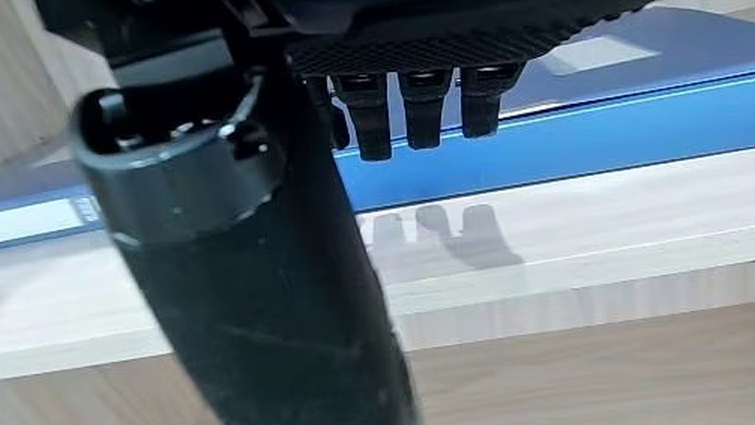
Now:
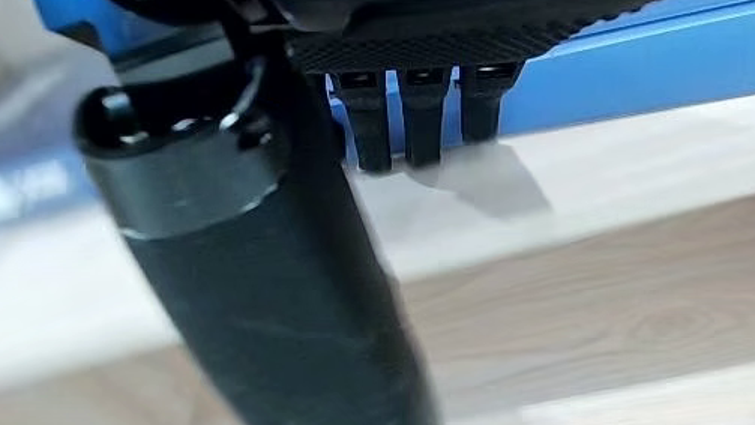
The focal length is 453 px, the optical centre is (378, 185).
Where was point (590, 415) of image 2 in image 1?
out of view
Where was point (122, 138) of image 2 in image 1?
on the gripper
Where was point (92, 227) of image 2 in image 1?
hidden
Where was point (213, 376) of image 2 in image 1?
on the gripper
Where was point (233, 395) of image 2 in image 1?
on the gripper
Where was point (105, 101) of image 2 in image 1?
on the gripper
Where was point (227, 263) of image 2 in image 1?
on the gripper
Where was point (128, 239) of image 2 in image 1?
on the gripper
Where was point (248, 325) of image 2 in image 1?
on the gripper
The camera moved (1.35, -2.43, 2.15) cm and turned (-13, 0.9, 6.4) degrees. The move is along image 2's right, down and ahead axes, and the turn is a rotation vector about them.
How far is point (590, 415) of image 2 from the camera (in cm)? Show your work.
In image 1: out of view, so can't triangulate
Depth by eye ~ 40.1 cm
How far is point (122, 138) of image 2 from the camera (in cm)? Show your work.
In image 1: it moves with the camera, so can't triangulate
Depth by eye ~ 6.0 cm
